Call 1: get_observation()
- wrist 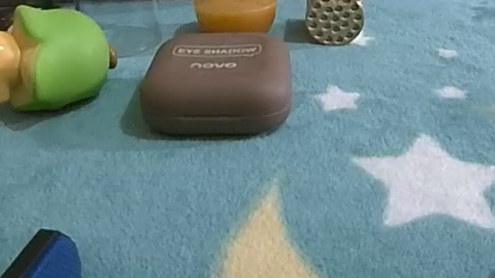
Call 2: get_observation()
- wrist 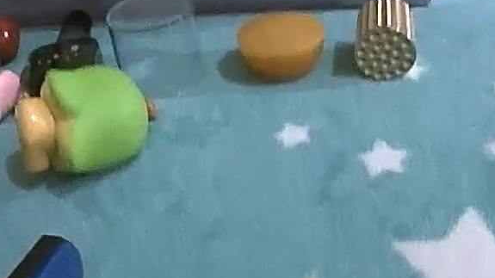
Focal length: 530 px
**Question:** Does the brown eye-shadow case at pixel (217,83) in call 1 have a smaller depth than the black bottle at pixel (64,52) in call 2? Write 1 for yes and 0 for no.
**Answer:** 1

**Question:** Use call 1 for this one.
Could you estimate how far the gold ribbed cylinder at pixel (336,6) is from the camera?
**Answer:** 220 millimetres

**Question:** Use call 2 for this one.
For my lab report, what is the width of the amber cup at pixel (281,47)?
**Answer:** 35 millimetres

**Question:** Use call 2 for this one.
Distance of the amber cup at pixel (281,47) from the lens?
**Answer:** 210 millimetres

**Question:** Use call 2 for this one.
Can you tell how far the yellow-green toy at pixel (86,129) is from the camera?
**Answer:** 158 millimetres

